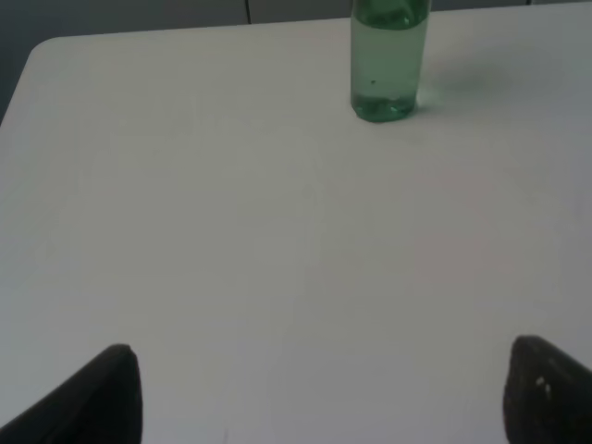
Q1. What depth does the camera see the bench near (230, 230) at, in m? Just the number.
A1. 0.46

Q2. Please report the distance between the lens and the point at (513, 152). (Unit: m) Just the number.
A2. 0.51

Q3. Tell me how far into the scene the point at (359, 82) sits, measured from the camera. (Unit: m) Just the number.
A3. 0.52

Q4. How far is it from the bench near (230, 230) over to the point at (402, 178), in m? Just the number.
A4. 0.16

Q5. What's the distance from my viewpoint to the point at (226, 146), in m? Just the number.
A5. 0.53

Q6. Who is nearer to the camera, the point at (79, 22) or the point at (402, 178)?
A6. point at (402, 178)

